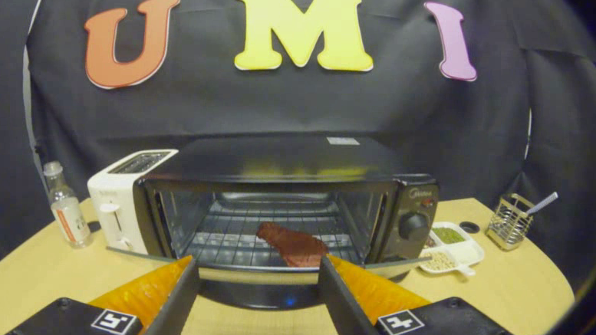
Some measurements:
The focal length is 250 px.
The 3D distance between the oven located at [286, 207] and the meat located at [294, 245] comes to 15.1 cm.
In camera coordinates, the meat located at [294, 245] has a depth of 30.8 cm.
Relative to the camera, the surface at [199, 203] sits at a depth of 36.4 cm.
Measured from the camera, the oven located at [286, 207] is 45.5 cm away.
